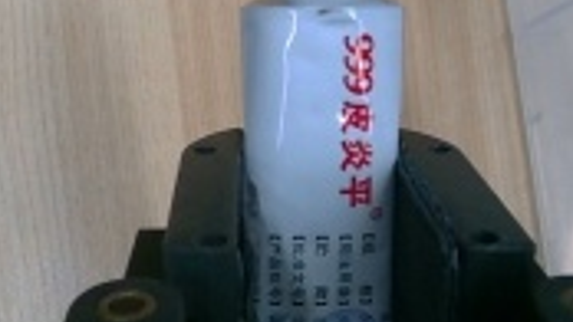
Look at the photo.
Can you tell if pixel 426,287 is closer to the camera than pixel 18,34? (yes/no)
Yes

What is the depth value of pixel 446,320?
Roughly 7.6 cm

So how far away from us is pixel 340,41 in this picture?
Roughly 8.7 cm

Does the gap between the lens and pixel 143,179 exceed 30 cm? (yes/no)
No

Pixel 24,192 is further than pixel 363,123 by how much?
Roughly 8.5 cm

